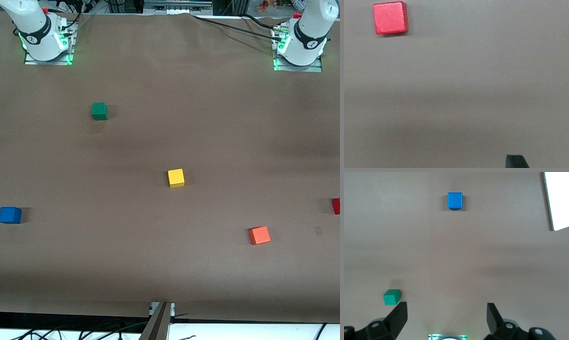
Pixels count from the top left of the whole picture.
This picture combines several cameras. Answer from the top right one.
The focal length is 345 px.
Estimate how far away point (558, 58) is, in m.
0.59
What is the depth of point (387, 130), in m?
0.61
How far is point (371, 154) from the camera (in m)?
0.61
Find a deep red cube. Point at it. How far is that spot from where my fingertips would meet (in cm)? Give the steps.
Where the fingertips would meet: at (405, 163), depth ~ 16.4 cm
Deep red cube: at (390, 18), depth ~ 55.1 cm
Ahead = object depth - fingertip depth = 55.1 - 16.4 = 38.7 cm
Right of the fingertips ~ -4.9 cm
Down from the fingertips ~ -8.6 cm
Total distance = sqrt(ahead**2 + right**2 + down**2) = sqrt(38.7**2 + (-4.9)**2 + (-8.6)**2) = 39.9 cm
